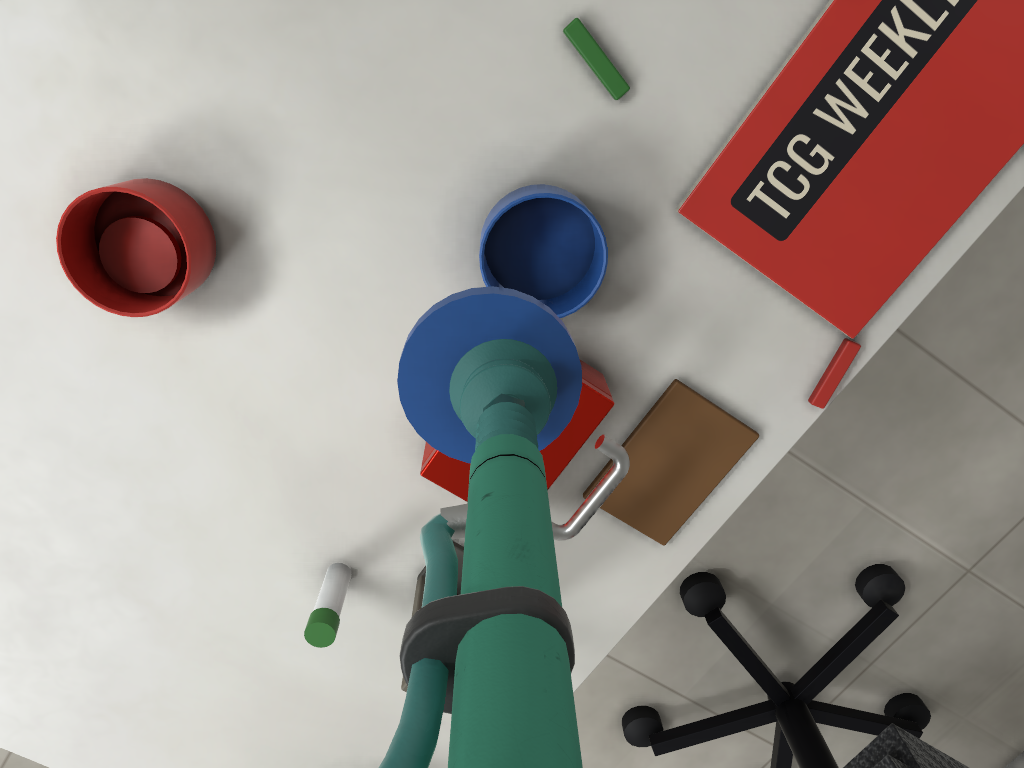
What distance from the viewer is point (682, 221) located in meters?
0.56

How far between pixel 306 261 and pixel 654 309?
271mm

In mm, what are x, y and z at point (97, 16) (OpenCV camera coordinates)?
(-279, -247, 502)

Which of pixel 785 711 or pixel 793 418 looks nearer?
pixel 793 418

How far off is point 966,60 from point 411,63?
0.39m

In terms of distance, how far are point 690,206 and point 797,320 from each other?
133mm

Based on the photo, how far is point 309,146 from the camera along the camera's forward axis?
1.759 ft

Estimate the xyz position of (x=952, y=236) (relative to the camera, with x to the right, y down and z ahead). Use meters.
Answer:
(0.338, -0.113, 0.573)

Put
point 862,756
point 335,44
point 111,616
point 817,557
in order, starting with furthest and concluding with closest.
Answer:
point 817,557 → point 862,756 → point 111,616 → point 335,44

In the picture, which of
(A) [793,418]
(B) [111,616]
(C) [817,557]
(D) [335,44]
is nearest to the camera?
(D) [335,44]

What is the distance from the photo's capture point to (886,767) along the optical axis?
1.00 meters

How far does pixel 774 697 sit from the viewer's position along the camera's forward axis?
1586mm

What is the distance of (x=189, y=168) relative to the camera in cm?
53.9

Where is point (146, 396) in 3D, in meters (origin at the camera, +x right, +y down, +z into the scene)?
(-0.295, 0.010, 0.603)

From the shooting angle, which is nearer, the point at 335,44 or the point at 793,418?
the point at 335,44

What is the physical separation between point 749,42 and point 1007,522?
1.44 meters

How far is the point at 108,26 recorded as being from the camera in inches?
19.85

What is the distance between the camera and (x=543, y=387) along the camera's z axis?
8.38 inches

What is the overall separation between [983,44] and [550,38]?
29.9 cm

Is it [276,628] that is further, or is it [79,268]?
[276,628]

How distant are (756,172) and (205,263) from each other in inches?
15.99

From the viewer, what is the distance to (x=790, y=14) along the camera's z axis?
0.51 meters

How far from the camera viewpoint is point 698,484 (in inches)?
25.10
